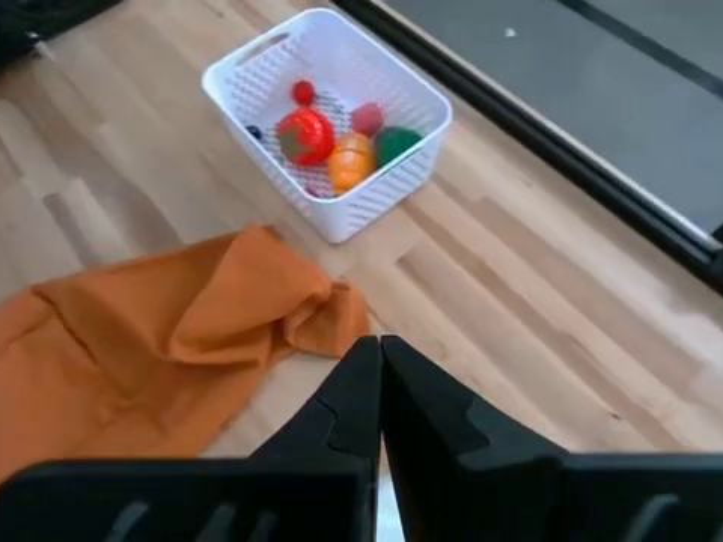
Is point x=59, y=413 located more distant from the camera compared to point x=440, y=377?
yes
distance from camera to point x=77, y=277, in inches? Leave out the unit.
16.0
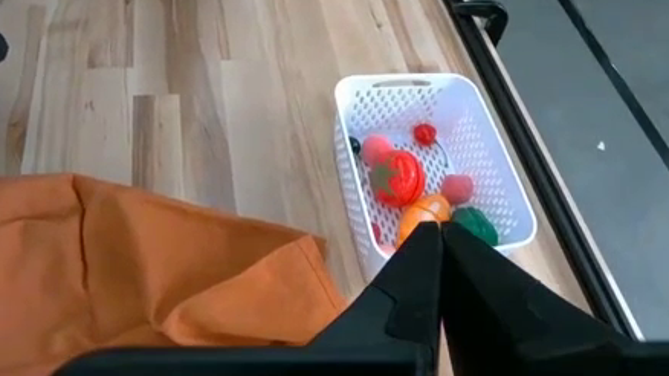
Is point x=295, y=71 located more distant from the camera compared to point x=597, y=57?
no
distance from camera to the tub at x=437, y=110, in inches? Leave out the unit.
20.6
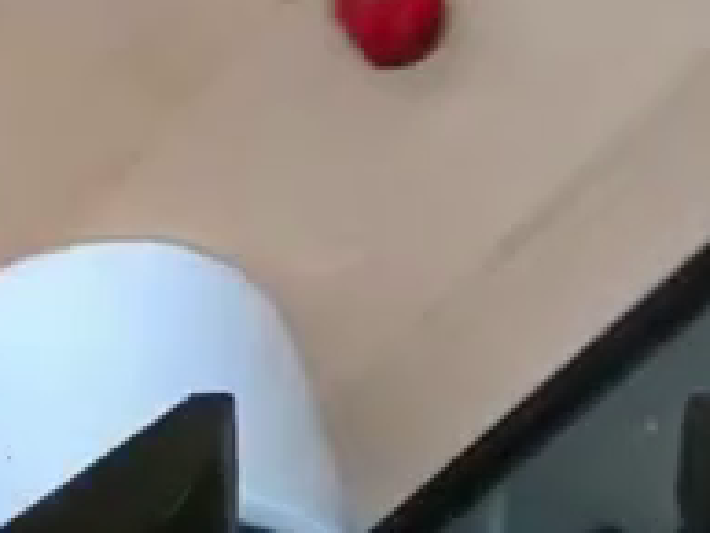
Is point x=513, y=321 located more distant from the camera compared to point x=675, y=27?
yes
distance from camera to point x=502, y=134, in inches? Leave out the unit.
11.0
